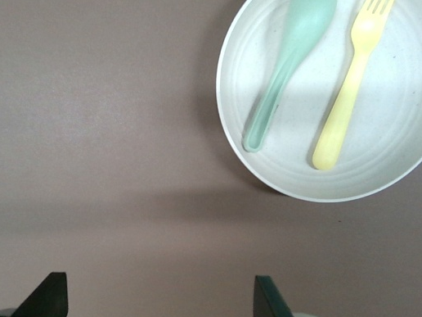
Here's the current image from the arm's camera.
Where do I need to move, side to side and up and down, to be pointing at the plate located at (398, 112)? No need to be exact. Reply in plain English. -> About 21cm right and 11cm up.
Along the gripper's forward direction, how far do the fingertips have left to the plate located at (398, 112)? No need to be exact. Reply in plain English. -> About 13cm, forward only.
